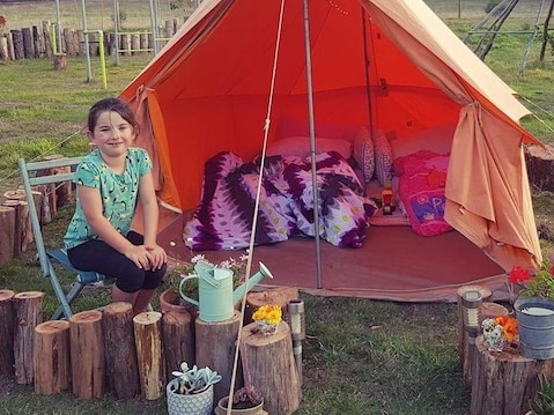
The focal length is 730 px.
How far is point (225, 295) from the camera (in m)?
2.56
